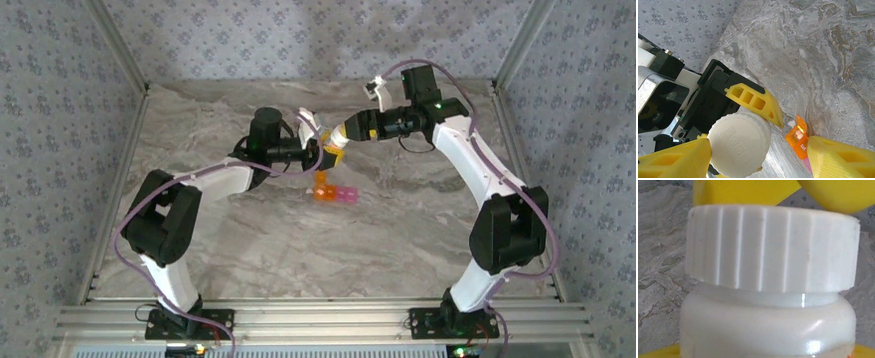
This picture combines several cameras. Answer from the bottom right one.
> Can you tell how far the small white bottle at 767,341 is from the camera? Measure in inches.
1.8 inches
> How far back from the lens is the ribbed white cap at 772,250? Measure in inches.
1.8 inches
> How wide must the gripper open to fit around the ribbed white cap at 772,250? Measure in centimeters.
1.5 centimeters
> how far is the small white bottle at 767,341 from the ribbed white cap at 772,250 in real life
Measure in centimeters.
1.6 centimeters
